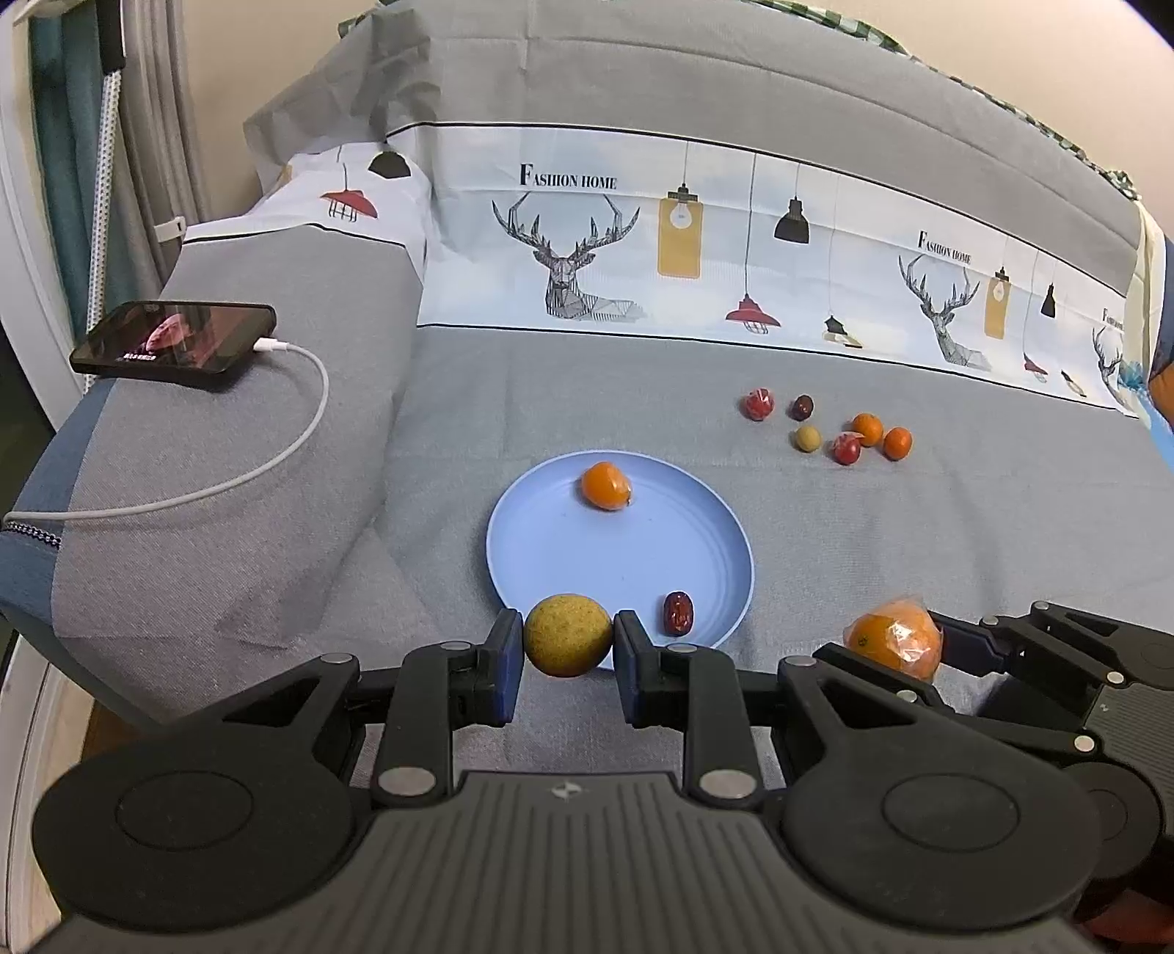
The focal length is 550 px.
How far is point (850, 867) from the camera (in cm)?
4.1
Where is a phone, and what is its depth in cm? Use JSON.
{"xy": [177, 343], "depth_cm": 27.9}
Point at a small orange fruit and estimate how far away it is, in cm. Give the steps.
Pixel: (605, 485)
Endpoints: (588, 468), (623, 507)
Span in the image = √((623 - 588)² + (507 - 468)²) = 52 px
Real span ≈ 4.2 cm
Distance from the camera = focal length × real span / span in the image = 550 × 4.2 / 52 = 44.4 cm
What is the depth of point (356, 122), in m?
0.60
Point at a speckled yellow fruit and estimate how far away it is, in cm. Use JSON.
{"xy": [569, 630], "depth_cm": 13.4}
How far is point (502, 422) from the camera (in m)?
0.51
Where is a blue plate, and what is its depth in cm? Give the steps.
Pixel: (679, 538)
Endpoints: (492, 514), (753, 572)
Span in the image = √((753 - 492)² + (572 - 514)²) = 267 px
Real span ≈ 20.3 cm
Distance from the camera = focal length × real span / span in the image = 550 × 20.3 / 267 = 41.8 cm
